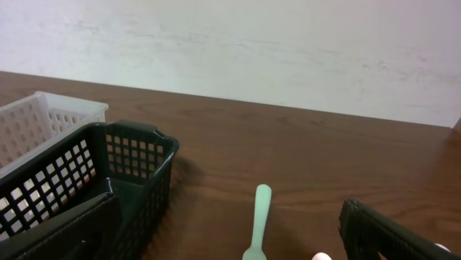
If only the fork at (260,212) can be moved, which way, left or right, should it go in the camera image to line up with the gripper?
Left.
Which edge of the photo, left or right, is the black basket at (137,156) farther from?
Right.
